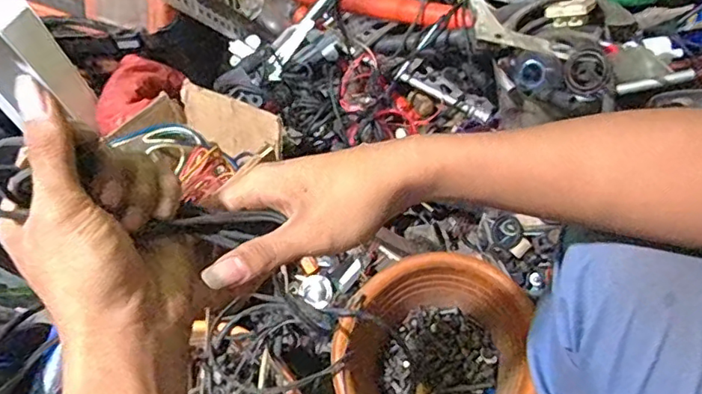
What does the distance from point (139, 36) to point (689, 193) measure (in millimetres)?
847

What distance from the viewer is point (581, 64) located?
75.3 centimetres

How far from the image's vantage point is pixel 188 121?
87.7 cm

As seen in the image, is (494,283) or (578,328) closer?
(578,328)

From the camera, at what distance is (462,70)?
0.93 metres

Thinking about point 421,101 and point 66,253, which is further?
point 421,101

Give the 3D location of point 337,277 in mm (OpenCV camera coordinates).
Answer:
(-20, 128, 852)

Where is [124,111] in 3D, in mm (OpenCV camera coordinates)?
(-331, -124, 849)

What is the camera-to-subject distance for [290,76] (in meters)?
0.90

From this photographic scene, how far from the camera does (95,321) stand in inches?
10.24

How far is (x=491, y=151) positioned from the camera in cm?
32.0

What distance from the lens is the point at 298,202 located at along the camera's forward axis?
330 millimetres

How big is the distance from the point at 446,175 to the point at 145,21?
765 millimetres

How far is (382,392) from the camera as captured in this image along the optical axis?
735 millimetres

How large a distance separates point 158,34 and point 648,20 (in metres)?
0.75

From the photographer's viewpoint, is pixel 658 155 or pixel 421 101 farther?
pixel 421 101

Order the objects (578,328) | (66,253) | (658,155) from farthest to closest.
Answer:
(578,328) → (658,155) → (66,253)

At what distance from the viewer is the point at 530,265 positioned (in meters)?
0.78

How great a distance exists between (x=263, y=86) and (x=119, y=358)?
0.67 m

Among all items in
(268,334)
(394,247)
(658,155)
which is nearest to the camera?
(658,155)

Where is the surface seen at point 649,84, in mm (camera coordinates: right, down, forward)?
(410, -155, 722)

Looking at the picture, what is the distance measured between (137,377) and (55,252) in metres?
0.07

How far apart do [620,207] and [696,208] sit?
0.04 meters
